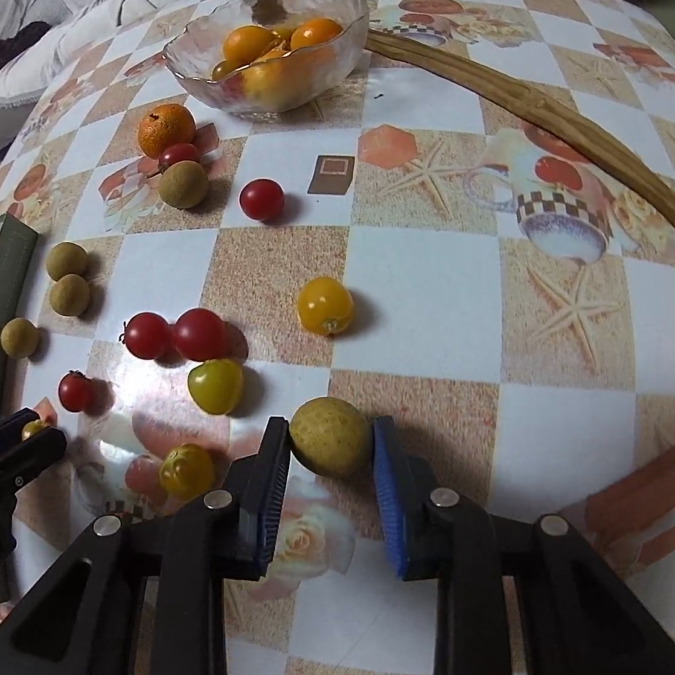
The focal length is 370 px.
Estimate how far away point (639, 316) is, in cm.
12.2
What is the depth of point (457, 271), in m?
0.14
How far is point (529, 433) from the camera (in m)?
0.12
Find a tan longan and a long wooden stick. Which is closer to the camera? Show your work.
Tan longan: at (331, 444), depth ≈ 10.6 cm
Long wooden stick: at (579, 128), depth ≈ 14.1 cm
Comparison: 10.6 < 14.1
Answer: tan longan
